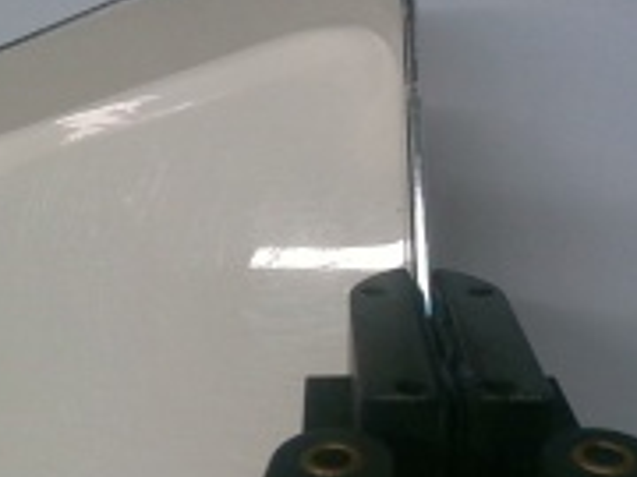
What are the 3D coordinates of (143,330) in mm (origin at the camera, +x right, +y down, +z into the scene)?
(-36, 19, 161)

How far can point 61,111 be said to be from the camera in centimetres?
20.6

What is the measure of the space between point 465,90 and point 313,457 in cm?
10.9

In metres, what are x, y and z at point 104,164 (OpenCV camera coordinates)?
(-0.052, -0.018, 0.192)

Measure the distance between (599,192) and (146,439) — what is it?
0.308 ft

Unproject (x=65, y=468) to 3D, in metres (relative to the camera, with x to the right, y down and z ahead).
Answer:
(-0.048, 0.044, 0.145)

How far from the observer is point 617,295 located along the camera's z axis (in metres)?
0.127

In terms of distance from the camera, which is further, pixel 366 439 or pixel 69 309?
pixel 69 309

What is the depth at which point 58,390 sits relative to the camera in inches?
6.36

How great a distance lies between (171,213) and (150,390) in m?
0.044

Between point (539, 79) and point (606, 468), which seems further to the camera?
point (539, 79)

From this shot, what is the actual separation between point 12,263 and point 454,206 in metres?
0.107

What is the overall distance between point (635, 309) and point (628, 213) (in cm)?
1.9

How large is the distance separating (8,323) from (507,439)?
13.6 cm

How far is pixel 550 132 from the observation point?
0.488ft

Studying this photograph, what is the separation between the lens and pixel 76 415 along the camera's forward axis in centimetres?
15.4

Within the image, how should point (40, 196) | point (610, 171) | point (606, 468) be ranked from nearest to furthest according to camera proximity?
point (606, 468), point (610, 171), point (40, 196)

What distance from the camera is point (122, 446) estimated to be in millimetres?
141

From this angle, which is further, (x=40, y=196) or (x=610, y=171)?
(x=40, y=196)

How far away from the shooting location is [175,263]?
6.58 inches

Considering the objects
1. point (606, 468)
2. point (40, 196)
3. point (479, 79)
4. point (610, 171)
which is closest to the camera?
point (606, 468)

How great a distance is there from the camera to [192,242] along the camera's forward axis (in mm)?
168

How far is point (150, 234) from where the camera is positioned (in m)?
0.174
